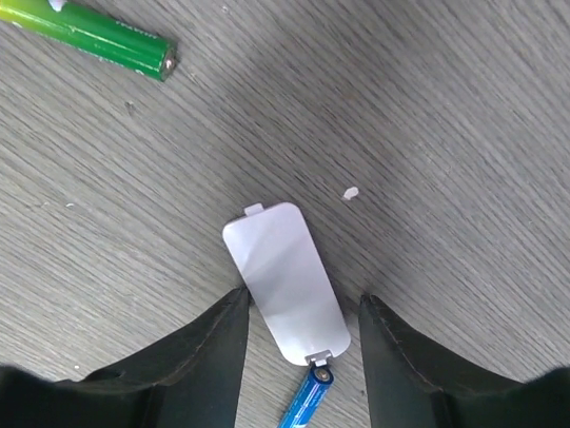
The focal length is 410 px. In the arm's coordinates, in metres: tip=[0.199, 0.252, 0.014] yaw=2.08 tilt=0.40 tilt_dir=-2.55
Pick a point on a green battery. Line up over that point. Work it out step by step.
Green battery: pixel (61, 19)
Going straight down, the gripper lands at: (302, 300)
Offset right in the image ≈ -0.058 m
Offset up in the image ≈ 0.089 m
Image right, in the arm's axes = (cos(yaw), sin(yaw)) = (cos(2.08), sin(2.08)) = (-0.487, 0.873)
Image up, in the arm's axes = (-sin(yaw), cos(yaw)) = (-0.873, -0.487)
Move = offset right × image right + offset up × image up = -0.058 × (-0.487, 0.873) + 0.089 × (-0.873, -0.487) = (-0.049, -0.094) m
Target = tip + move = (0.199, 0.252) + (-0.049, -0.094) = (0.150, 0.158) m
Distance to move = √((-0.049)² + (-0.094)²) = 0.106 m
Lined up already (within 0.02 m)? 0.106 ≥ 0.02, so no
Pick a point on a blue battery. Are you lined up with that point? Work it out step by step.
Blue battery: pixel (319, 380)
Going straight down, the gripper lands at: (302, 300)
Offset right in the image ≈ 0.007 m
Offset up in the image ≈ -0.033 m
Image right, in the arm's axes = (cos(yaw), sin(yaw)) = (cos(2.08), sin(2.08)) = (-0.487, 0.873)
Image up, in the arm's axes = (-sin(yaw), cos(yaw)) = (-0.873, -0.487)
Move = offset right × image right + offset up × image up = 0.007 × (-0.487, 0.873) + (-0.033) × (-0.873, -0.487) = (0.025, 0.022) m
Target = tip + move = (0.199, 0.252) + (0.025, 0.022) = (0.224, 0.274) m
Distance to move = √(0.025² + 0.022²) = 0.033 m
Lined up (within 0.02 m)? 0.033 ≥ 0.02, so no
